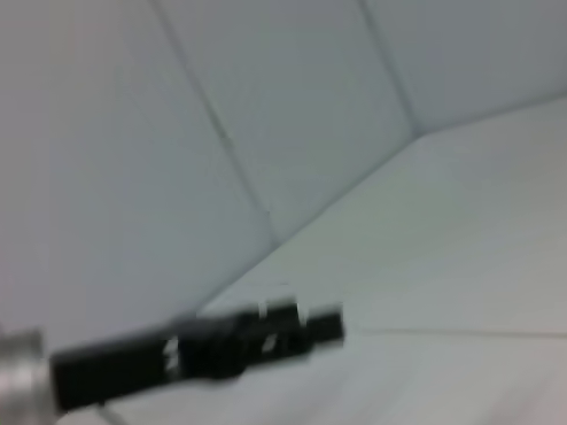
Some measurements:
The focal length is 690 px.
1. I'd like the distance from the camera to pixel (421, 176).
It's 1.034 metres away.
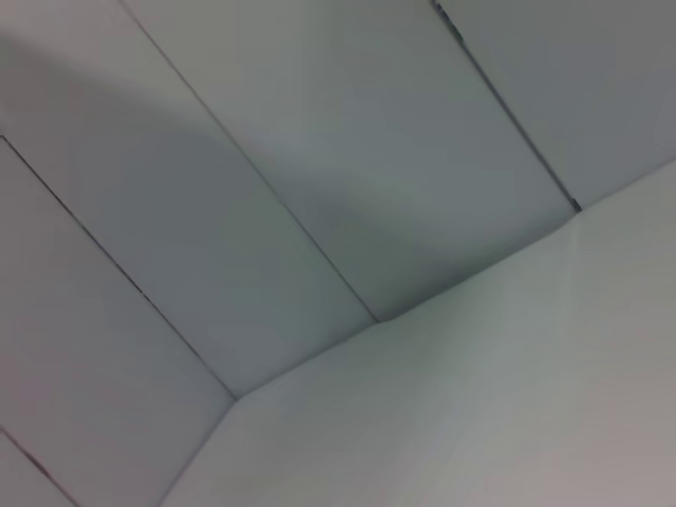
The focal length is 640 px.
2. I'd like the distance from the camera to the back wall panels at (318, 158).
It's 1.027 metres away.
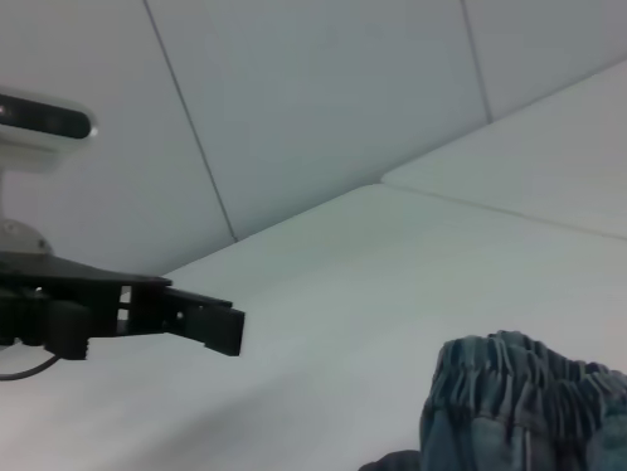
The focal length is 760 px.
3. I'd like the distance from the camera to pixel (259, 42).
It's 0.896 metres away.
